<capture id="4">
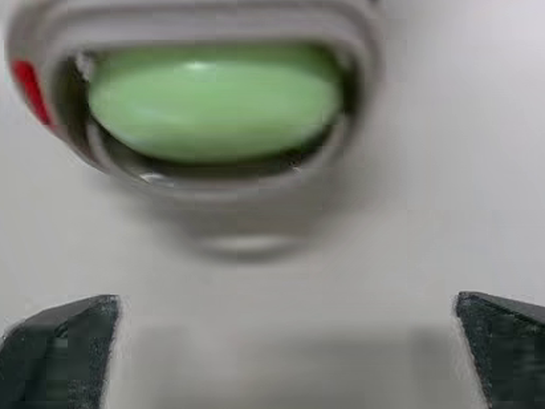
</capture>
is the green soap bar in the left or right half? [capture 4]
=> left
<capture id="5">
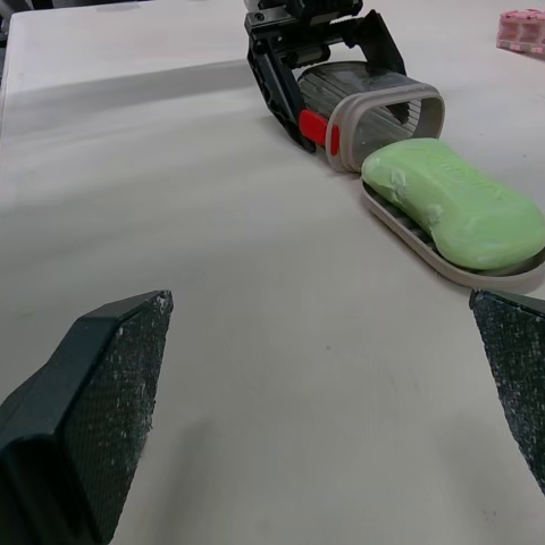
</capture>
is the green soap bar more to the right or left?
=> right
